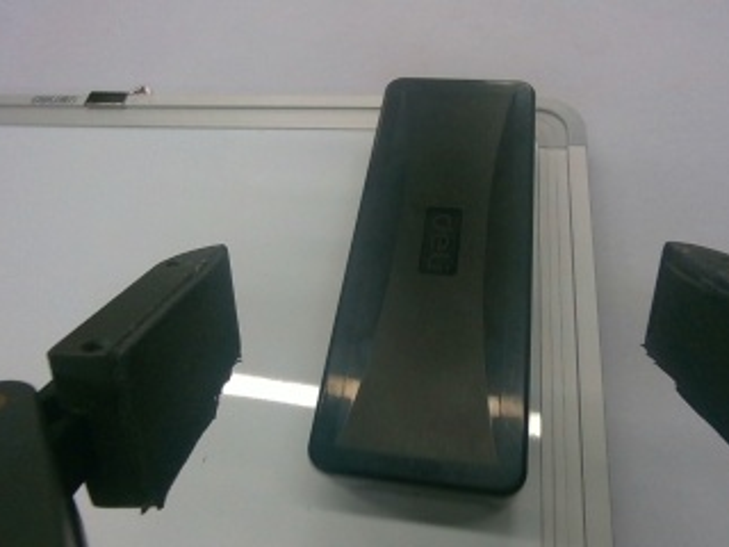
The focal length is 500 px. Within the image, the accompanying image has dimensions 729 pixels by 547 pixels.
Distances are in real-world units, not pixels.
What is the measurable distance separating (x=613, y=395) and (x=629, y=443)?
14 mm

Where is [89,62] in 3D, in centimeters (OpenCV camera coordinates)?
(-13.9, -10.8, 26.4)

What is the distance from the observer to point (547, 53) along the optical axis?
218mm

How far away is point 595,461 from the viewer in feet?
0.42

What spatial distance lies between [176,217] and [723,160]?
211 mm

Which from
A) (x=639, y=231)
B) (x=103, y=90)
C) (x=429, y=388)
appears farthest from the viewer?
(x=103, y=90)

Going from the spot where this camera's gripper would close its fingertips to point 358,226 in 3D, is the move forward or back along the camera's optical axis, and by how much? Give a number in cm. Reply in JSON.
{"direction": "forward", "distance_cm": 3.0}

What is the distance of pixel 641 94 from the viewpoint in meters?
0.20

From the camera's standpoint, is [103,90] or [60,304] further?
[103,90]

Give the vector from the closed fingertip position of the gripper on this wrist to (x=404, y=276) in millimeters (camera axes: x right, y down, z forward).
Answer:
(-8, -6, 21)

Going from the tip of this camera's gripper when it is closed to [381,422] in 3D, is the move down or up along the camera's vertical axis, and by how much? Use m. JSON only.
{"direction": "down", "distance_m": 0.028}

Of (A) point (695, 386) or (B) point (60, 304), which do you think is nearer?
(A) point (695, 386)

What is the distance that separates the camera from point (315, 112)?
8.11 inches

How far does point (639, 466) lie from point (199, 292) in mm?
127

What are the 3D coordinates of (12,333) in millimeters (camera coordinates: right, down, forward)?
(-122, 21, 183)

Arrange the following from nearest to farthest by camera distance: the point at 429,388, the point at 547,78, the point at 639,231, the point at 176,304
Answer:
1. the point at 176,304
2. the point at 429,388
3. the point at 639,231
4. the point at 547,78

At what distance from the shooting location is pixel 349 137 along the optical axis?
199mm

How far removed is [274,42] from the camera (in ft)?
0.82

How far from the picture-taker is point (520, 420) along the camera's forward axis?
0.363 ft

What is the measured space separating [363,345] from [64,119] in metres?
0.19

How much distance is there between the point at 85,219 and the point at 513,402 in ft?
0.58

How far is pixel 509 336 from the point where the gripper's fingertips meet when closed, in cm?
2.2

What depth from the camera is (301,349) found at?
6.41 inches

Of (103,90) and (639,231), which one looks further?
(103,90)

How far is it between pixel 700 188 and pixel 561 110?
5.9 cm

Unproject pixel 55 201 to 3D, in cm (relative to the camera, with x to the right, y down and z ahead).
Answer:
(-12.3, -2.9, 20.9)

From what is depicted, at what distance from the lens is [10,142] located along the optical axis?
228 millimetres
